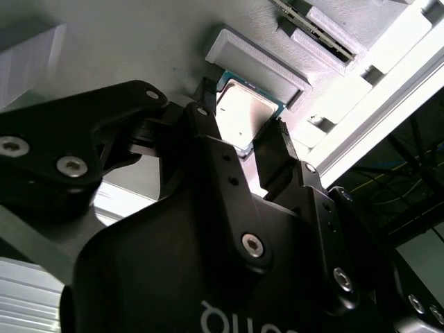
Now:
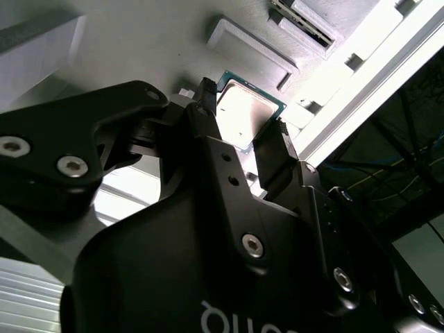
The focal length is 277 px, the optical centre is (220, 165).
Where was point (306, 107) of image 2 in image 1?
[317, 124]
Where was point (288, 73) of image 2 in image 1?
[300, 91]
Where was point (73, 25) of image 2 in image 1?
[51, 35]
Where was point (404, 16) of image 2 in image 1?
[433, 25]
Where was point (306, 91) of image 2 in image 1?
[319, 108]
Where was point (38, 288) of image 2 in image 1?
[27, 310]
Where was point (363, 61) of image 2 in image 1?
[384, 74]
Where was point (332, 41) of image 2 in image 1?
[354, 55]
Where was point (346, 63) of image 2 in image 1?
[363, 76]
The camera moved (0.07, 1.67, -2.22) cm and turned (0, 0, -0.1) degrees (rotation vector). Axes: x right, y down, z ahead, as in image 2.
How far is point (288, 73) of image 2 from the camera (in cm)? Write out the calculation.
Same point in image 1: (300, 91)
Lens distortion: small
With the camera's turn undone = (300, 91) rotated by (0, 0, 0.1) degrees = (300, 91)
Parallax in y = 91 - 73 = 18 px
Pixels from centre = 91 - 165 = -74 px
Depth = (focal length * move down - pixels from centre * move ahead) / parallax = (277 * 1.67 - (-74) * (-2.22)) / 18 = (462.59 - 164.28) / 18 = 298.31 / 18 = 16.6 cm
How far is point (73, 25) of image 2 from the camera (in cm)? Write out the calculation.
Same point in image 1: (51, 35)
Lens distortion: small
With the camera's turn undone = (51, 35) rotated by (0, 0, 0.1) degrees = (51, 35)
Parallax in x = 51 - 73 = -22 px
Pixels from centre = 51 - 220 = -169 px
Depth = (focal length * move right - pixels from centre * move ahead) / parallax = (277 * 0.07 - (-169) * (-2.22)) / (-22) = (19.39 - 375.18) / (-22) = -355.79 / (-22) = 16.2 cm
